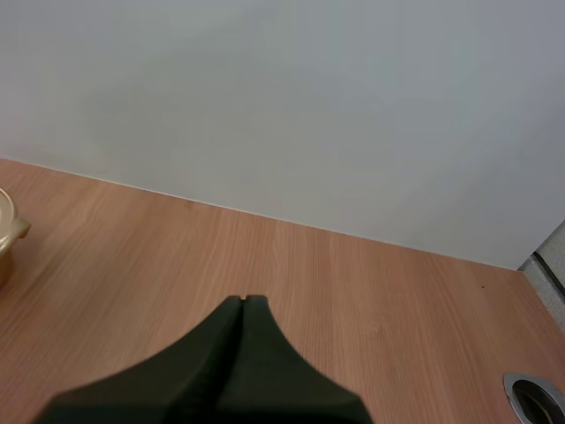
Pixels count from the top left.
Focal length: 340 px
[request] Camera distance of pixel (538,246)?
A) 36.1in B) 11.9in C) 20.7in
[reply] C
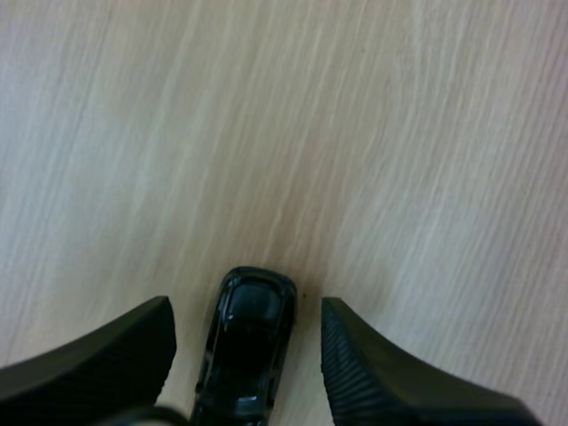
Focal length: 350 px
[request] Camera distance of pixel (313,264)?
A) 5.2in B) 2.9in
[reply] A
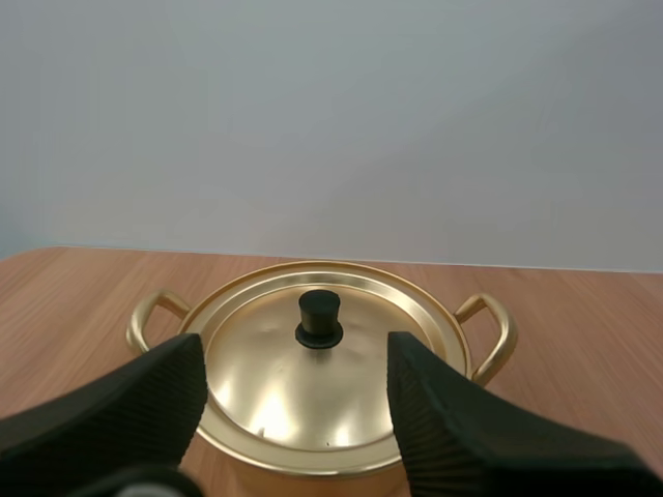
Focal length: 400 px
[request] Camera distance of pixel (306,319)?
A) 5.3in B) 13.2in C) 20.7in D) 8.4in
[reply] D
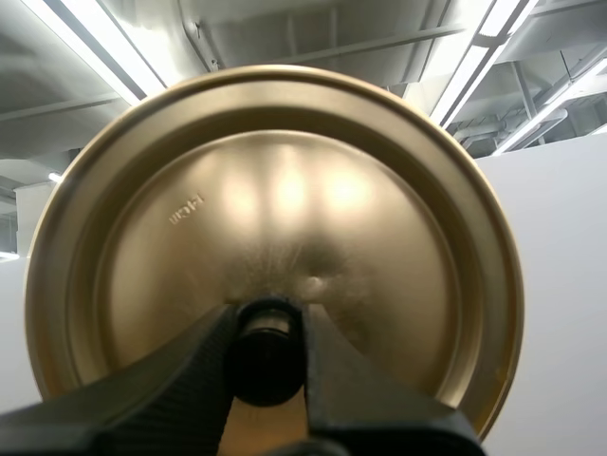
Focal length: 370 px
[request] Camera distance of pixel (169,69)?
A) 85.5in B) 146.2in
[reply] A
